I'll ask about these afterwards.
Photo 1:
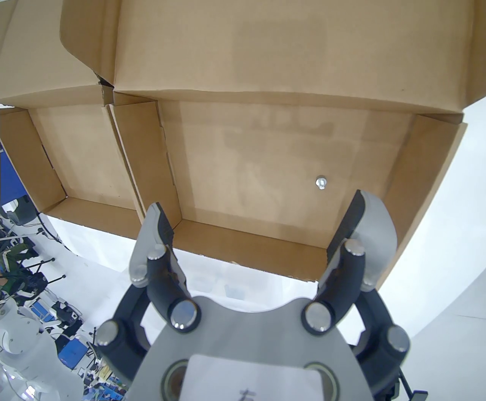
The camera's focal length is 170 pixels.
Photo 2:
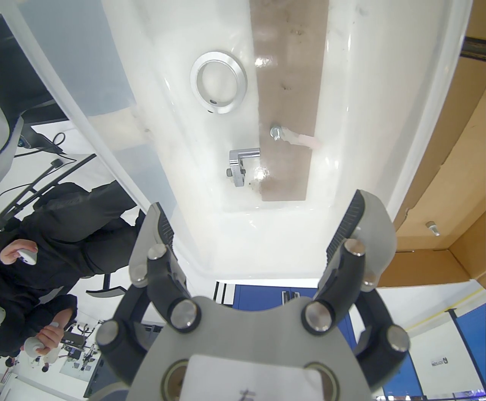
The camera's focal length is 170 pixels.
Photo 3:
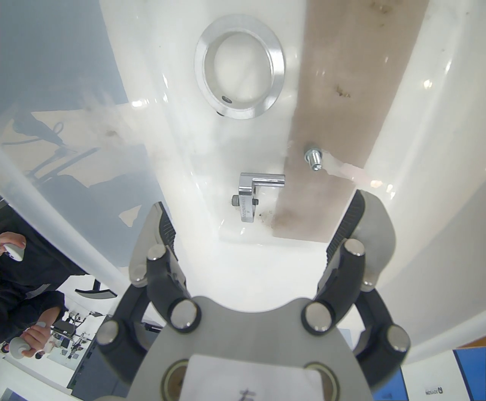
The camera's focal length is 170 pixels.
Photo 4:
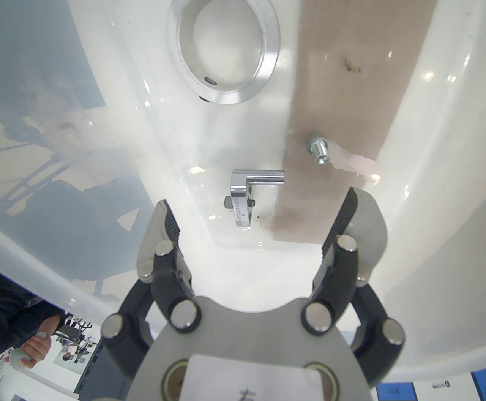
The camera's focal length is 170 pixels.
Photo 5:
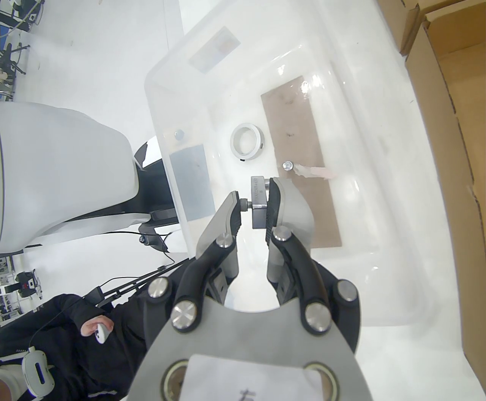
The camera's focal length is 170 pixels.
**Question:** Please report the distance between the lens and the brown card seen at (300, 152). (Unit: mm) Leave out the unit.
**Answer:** 231

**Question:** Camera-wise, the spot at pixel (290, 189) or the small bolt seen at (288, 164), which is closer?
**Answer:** spot at pixel (290, 189)

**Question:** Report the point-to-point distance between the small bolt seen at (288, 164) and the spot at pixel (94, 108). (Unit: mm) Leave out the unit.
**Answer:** 2015

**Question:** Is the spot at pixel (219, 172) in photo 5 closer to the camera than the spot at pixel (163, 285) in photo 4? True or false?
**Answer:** false

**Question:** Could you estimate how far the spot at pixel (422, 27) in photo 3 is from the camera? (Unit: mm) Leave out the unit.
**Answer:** 85

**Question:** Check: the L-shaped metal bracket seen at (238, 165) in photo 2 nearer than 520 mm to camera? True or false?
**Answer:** true

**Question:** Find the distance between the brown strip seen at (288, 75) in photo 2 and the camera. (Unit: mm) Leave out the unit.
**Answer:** 158

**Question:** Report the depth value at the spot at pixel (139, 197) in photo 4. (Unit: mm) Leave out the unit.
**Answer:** 155

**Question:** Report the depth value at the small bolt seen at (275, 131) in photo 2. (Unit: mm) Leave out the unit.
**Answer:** 192

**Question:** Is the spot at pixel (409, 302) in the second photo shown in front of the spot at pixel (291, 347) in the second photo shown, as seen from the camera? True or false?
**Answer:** false

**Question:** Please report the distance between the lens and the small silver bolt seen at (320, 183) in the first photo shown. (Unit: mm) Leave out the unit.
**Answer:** 227

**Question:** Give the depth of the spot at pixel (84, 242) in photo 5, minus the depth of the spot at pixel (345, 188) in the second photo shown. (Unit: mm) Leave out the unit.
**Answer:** 1297

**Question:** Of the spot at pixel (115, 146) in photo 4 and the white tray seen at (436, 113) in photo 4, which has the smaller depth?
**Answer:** white tray seen at (436, 113) in photo 4

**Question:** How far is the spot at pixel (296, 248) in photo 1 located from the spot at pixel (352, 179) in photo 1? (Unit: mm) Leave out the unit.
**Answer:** 132

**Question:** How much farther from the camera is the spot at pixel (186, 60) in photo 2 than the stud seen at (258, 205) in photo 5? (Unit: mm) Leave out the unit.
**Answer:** 35

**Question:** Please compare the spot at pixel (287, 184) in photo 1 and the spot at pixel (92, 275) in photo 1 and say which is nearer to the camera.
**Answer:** spot at pixel (287, 184) in photo 1

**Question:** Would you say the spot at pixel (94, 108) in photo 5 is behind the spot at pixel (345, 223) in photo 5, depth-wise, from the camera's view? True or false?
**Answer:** true

